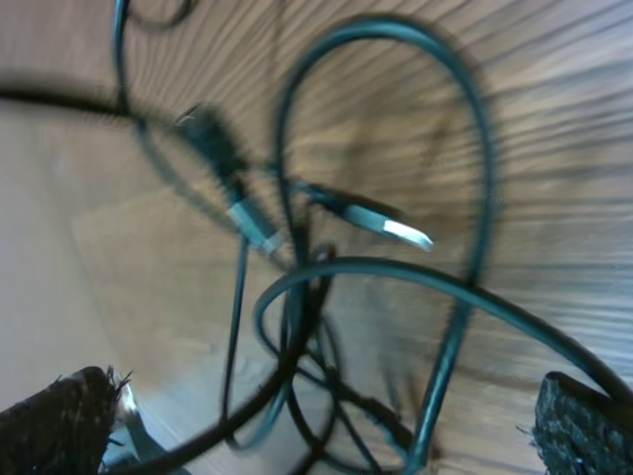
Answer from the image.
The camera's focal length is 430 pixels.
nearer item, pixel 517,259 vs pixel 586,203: Pixel 586,203
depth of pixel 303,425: 33.8 cm
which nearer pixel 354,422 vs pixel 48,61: Pixel 354,422
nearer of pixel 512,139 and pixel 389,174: Pixel 512,139
